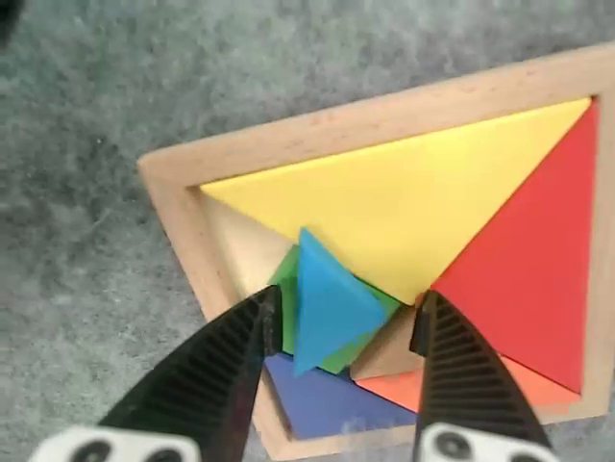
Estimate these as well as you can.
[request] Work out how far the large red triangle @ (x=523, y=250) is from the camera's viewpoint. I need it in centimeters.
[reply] Somewhere near 11.9 centimeters.
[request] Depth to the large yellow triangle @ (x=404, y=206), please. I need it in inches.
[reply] Its depth is about 4.5 inches.
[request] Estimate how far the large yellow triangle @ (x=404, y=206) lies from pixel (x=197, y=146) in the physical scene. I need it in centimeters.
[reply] 5.5 centimeters
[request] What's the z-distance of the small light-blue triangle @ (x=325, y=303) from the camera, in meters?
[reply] Close to 0.117 meters.
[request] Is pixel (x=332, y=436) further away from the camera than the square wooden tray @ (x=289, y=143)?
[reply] yes
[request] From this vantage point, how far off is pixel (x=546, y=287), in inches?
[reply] I'd say 4.9 inches.
